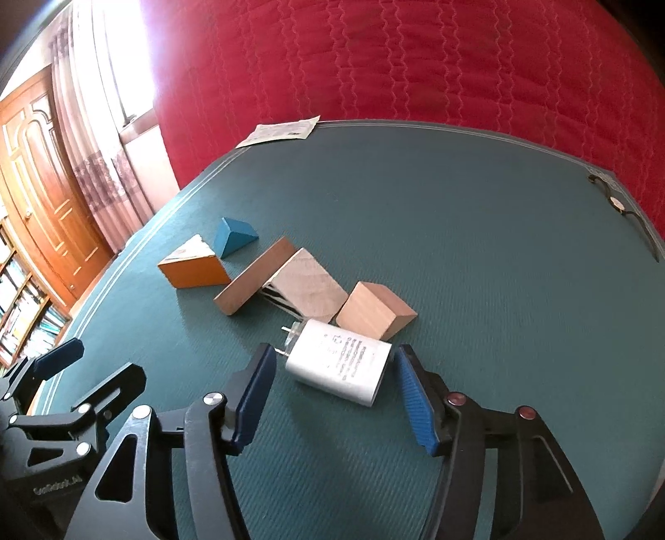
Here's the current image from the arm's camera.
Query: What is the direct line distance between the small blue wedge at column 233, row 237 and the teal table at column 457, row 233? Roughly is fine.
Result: 18 cm
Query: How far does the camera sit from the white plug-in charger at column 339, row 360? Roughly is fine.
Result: 11 cm
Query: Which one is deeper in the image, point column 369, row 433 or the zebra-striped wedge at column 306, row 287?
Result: the zebra-striped wedge at column 306, row 287
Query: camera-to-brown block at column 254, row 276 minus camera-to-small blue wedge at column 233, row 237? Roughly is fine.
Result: -5 cm
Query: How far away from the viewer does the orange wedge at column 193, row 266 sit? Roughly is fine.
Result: 16 cm
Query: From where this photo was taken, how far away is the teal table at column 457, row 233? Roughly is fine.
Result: 18 cm
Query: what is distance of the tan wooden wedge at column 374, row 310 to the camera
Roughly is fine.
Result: 13 cm
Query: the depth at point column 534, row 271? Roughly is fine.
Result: 14 cm
